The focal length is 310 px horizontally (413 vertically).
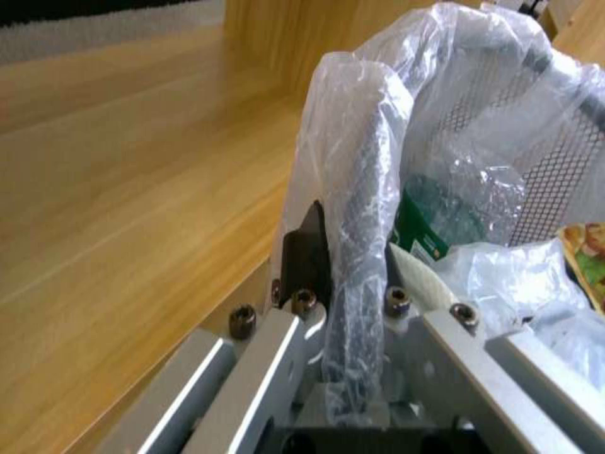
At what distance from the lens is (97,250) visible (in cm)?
33.3

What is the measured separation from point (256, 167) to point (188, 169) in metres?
0.10

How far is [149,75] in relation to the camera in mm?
511

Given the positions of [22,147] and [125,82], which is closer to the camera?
[22,147]

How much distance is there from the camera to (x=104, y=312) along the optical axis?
0.990 feet

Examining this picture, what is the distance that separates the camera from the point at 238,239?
1.285 feet

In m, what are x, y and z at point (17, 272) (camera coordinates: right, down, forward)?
(-0.281, 0.032, 0.300)

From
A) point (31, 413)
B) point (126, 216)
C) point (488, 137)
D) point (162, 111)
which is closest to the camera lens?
point (488, 137)

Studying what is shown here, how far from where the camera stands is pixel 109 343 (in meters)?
0.29

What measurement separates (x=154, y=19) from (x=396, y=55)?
0.79 metres

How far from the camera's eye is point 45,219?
1.097 ft

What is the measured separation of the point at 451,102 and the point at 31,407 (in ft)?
1.19

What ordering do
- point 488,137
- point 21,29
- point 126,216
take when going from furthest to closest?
point 21,29 → point 126,216 → point 488,137

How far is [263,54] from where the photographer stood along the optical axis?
610mm

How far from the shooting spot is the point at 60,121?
0.41 meters

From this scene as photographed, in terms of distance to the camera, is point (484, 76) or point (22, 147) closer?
point (484, 76)

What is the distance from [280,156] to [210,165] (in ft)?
0.37

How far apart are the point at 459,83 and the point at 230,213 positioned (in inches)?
11.75

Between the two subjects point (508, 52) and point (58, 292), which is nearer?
point (508, 52)

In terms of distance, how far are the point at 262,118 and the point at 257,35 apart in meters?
0.16

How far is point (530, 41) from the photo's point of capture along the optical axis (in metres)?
0.17

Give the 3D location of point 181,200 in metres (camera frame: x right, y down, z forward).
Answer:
(-0.157, -0.028, 0.398)

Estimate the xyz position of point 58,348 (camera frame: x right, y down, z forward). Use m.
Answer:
(-0.220, 0.081, 0.275)
